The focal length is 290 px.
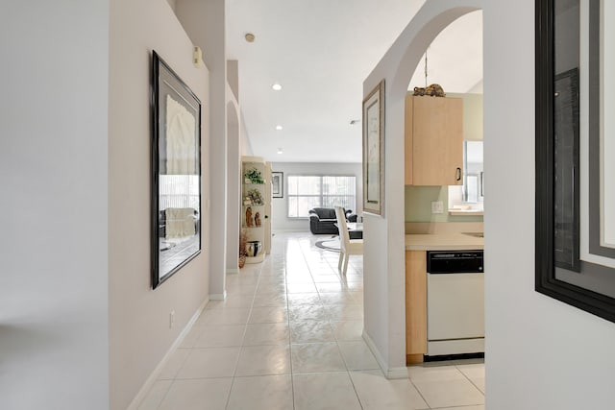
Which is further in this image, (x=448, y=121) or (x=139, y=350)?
(x=448, y=121)

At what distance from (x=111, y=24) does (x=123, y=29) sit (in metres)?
0.12

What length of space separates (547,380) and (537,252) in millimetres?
361

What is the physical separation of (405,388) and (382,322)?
40 cm

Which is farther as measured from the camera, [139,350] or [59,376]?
[139,350]

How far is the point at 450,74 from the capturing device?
4.59 metres

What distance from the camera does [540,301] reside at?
84cm

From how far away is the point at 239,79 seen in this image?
17.0 feet

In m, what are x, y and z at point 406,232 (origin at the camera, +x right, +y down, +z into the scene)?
(0.89, 0.25, 2.62)

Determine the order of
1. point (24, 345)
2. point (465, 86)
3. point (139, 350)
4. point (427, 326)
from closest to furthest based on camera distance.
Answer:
point (24, 345), point (139, 350), point (427, 326), point (465, 86)

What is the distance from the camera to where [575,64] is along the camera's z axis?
705 millimetres

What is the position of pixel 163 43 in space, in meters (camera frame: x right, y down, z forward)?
(-0.99, -1.11, 2.03)

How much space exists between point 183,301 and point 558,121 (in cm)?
262

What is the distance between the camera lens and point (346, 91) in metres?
5.47

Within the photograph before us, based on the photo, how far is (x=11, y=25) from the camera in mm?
1329

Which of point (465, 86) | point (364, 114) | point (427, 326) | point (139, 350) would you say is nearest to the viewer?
point (139, 350)

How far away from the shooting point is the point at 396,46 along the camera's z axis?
6.11ft

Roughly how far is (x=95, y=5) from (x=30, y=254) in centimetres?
118

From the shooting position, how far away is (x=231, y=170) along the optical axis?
15.8 feet

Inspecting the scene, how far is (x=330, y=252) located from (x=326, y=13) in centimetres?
446

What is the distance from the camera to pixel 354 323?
9.16 ft

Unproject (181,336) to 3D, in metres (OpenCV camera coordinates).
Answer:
(-1.03, 1.08, 2.41)

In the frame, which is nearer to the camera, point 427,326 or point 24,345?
point 24,345
